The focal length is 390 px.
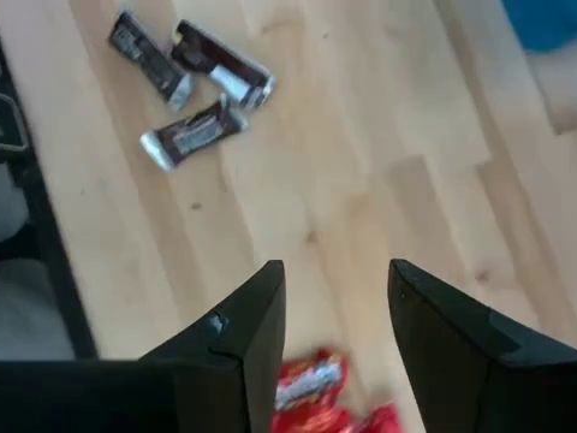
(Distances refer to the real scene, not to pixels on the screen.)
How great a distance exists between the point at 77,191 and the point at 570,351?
0.325m

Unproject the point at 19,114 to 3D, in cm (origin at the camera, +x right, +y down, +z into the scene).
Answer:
(-20.1, -7.6, 30.2)

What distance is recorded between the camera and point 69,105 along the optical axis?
309mm

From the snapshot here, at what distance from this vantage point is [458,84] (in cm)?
26.3

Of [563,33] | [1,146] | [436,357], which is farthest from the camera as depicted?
[1,146]

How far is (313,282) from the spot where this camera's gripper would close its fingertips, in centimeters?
17.3

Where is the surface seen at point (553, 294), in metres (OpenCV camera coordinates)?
(0.178, 0.052, 0.252)

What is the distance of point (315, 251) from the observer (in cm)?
27.9

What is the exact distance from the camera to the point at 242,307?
76 millimetres

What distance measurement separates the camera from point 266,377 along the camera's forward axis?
0.075 metres

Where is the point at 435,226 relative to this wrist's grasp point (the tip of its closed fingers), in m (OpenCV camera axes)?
(0.085, -0.011, 0.156)

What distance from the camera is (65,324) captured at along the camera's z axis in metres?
0.309

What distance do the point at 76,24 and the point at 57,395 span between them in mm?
349

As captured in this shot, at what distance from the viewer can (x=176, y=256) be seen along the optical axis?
0.295 metres

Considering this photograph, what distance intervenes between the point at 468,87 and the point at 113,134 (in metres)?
0.260

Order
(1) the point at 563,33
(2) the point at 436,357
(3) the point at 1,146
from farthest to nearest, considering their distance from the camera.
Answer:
1. (3) the point at 1,146
2. (1) the point at 563,33
3. (2) the point at 436,357

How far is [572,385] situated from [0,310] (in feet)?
2.645

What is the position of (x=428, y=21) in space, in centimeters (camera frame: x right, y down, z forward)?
(9.8, -13.6, 26.6)

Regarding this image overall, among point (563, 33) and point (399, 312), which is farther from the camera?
point (563, 33)

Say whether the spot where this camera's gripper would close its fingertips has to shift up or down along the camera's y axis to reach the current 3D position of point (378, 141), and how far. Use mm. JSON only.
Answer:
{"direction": "up", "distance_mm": 70}

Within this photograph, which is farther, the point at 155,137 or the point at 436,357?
the point at 155,137

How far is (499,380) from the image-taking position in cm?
5.7

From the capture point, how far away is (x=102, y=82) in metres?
0.304

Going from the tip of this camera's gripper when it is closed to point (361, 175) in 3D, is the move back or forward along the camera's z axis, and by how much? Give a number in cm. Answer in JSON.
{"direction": "forward", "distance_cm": 16.5}

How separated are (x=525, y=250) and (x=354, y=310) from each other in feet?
0.405

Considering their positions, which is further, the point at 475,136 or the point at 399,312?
the point at 475,136

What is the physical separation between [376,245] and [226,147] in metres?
0.129
